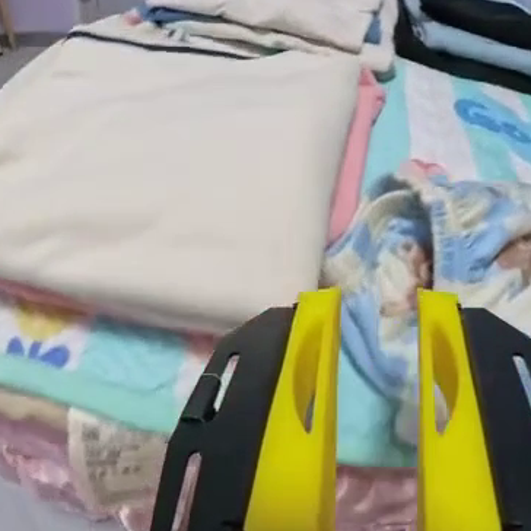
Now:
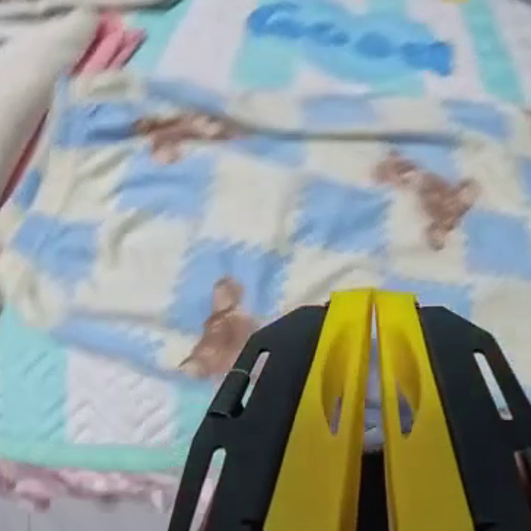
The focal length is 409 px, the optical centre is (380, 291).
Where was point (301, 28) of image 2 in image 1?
[495, 124]
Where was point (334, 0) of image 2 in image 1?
[507, 106]
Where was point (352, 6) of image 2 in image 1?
[520, 113]
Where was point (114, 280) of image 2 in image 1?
[470, 280]
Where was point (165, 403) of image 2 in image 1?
hidden
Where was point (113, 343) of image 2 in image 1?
hidden
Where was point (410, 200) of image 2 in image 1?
out of view
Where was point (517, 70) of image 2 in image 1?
out of view
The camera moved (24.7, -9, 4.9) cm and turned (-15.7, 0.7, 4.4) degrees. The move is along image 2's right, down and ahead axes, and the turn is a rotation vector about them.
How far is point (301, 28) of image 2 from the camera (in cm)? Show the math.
Match in image 1: (495, 124)
Lens distortion: too large to triangulate
Depth ~ 44.8 cm
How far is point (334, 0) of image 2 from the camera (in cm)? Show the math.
Match in image 1: (507, 106)
Lens distortion: too large to triangulate
Depth ~ 49.2 cm
